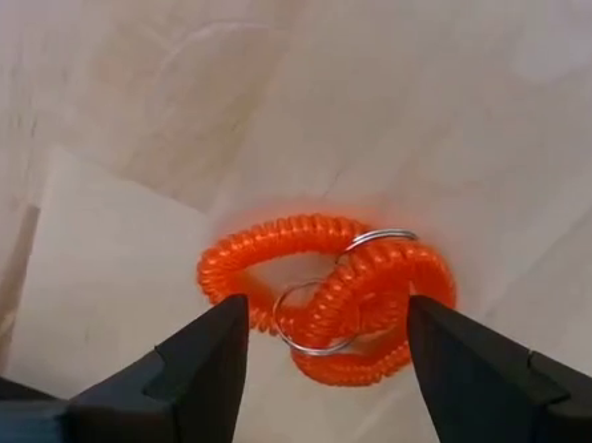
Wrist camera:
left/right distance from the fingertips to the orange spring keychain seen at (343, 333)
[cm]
right by 0.4cm
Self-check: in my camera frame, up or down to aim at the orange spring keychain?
down
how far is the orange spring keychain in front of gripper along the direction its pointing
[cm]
1.9cm
